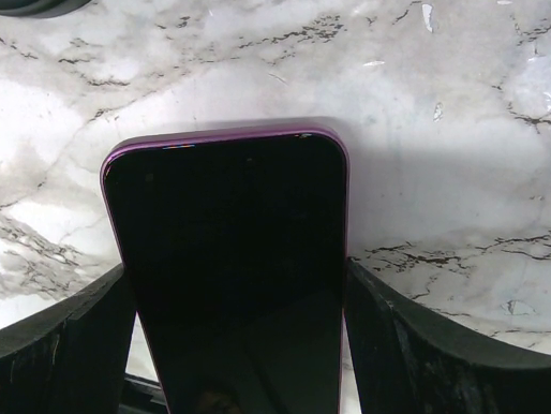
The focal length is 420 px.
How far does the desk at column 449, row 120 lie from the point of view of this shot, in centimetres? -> 12.0 cm
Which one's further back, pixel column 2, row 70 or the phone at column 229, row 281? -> pixel column 2, row 70
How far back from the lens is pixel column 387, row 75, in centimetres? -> 12.0 cm
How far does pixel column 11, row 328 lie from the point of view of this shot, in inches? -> 3.6 in
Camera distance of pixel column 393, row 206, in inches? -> 5.4 in
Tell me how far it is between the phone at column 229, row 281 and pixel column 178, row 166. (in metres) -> 0.042 m
